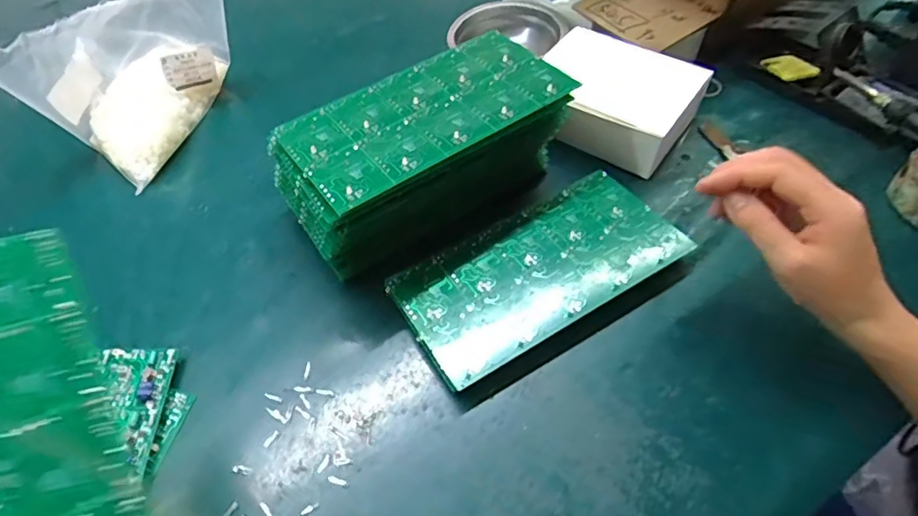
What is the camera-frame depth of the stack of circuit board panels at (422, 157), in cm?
46.2
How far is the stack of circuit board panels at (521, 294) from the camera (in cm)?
43.4
